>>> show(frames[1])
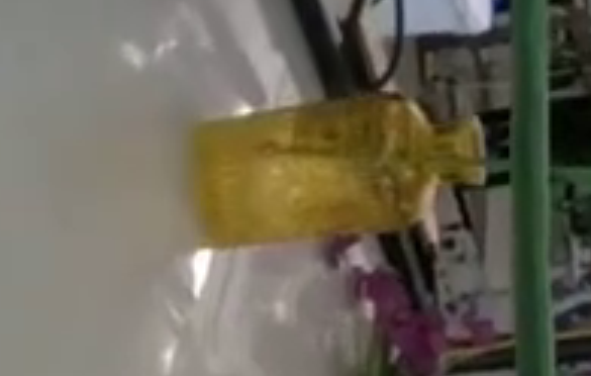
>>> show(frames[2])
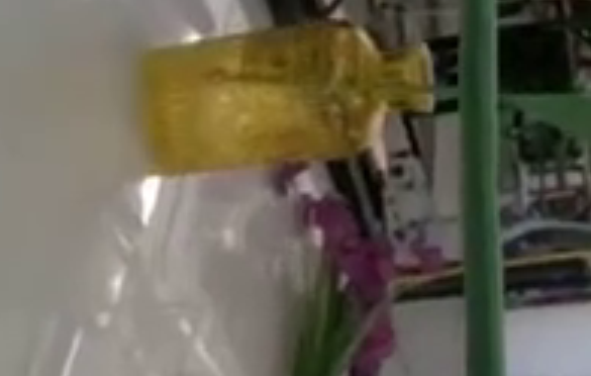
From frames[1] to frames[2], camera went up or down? Down
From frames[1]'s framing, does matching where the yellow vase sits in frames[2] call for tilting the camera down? Yes
